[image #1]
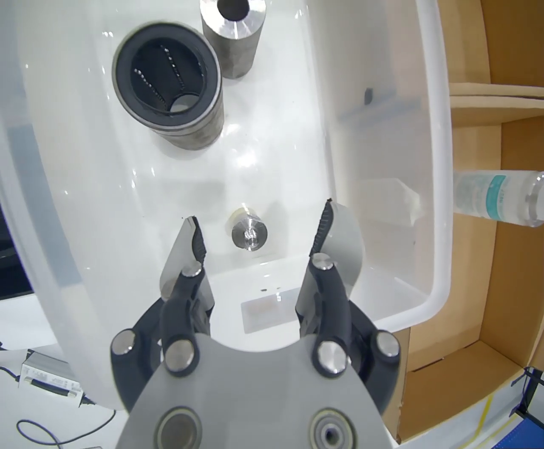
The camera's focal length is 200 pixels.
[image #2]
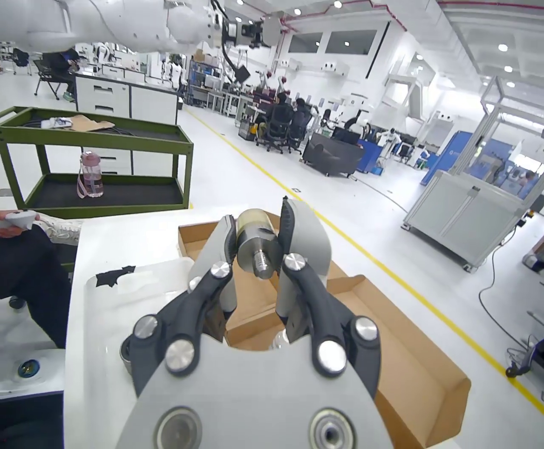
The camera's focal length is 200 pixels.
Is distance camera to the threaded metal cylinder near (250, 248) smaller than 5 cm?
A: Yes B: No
B
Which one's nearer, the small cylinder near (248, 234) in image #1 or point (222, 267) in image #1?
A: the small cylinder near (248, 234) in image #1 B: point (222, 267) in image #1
A
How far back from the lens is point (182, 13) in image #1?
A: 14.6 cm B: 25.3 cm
A
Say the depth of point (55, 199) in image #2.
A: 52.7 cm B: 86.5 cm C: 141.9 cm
B
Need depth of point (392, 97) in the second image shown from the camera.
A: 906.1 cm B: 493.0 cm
B
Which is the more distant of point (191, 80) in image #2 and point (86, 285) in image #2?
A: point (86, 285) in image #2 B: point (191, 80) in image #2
B
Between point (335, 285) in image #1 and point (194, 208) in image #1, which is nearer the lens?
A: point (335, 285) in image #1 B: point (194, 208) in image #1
A
